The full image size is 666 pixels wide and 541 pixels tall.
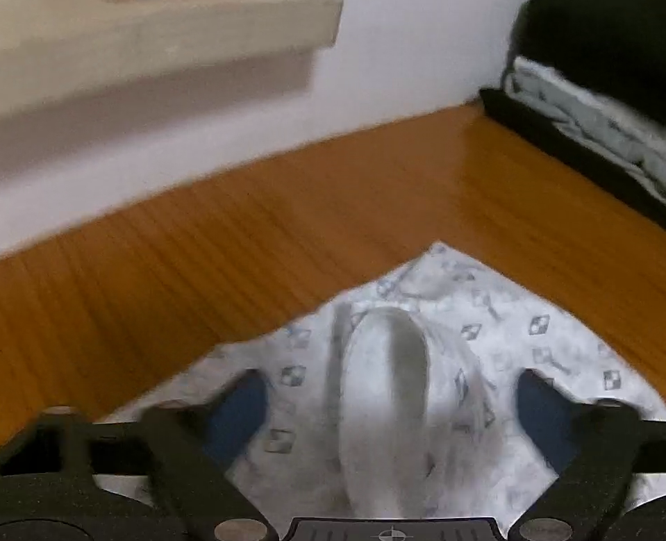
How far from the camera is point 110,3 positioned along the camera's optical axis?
0.180 meters

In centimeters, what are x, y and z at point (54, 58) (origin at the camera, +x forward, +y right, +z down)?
(14.9, -9.7, -7.0)

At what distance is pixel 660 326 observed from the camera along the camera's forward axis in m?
0.269

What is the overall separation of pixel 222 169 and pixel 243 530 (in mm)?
254

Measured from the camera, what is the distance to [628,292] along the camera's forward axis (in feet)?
0.953

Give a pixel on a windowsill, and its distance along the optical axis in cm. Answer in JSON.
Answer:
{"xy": [103, 55], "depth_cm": 16.4}

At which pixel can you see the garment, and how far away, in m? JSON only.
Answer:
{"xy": [528, 333], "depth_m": 0.220}

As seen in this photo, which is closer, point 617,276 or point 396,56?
point 617,276

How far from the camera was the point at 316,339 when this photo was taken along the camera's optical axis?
0.209 metres

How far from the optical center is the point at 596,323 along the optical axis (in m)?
0.262

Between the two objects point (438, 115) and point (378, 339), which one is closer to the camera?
point (378, 339)

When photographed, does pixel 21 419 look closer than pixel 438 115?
Yes

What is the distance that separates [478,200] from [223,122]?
173 millimetres

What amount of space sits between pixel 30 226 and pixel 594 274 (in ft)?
1.041

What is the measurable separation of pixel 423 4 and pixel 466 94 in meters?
0.130

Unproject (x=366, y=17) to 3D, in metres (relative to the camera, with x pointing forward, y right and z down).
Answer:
(0.301, 0.018, -0.159)

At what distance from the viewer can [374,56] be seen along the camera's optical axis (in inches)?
12.99

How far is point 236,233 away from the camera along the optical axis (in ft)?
0.873

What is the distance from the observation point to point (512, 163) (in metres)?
0.385
